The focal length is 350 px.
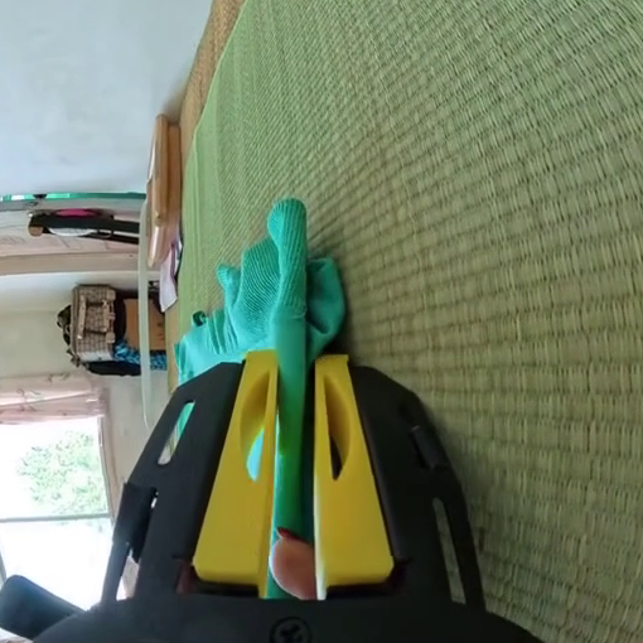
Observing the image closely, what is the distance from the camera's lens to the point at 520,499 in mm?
102

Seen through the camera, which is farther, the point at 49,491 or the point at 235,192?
the point at 49,491

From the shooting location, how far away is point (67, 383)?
8.920 ft

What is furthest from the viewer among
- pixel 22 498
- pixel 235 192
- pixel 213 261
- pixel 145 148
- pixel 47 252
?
pixel 22 498

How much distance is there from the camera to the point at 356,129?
19.2cm

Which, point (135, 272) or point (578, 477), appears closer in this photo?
point (578, 477)

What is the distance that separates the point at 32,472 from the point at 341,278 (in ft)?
13.214

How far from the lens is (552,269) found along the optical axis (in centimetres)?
9.7

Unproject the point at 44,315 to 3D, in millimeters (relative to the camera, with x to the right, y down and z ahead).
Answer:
(-2585, -116, 2719)

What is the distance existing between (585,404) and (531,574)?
0.208ft

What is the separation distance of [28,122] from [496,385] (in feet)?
4.463

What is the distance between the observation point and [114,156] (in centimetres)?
109.8

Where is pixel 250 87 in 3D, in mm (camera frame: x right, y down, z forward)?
(-80, -282, 372)

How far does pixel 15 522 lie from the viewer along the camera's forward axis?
2.427m

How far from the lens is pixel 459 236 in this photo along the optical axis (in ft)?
0.431

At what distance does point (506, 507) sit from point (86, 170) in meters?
1.557

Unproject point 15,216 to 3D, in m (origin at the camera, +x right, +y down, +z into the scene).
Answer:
(-1.357, -0.518, 1.202)

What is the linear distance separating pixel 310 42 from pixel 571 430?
12.11 inches

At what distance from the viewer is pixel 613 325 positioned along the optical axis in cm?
8.0

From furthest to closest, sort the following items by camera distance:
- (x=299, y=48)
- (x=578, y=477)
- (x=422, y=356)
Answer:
(x=299, y=48) > (x=422, y=356) > (x=578, y=477)

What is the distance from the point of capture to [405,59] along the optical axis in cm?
15.1

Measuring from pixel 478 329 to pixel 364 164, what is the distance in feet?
0.370
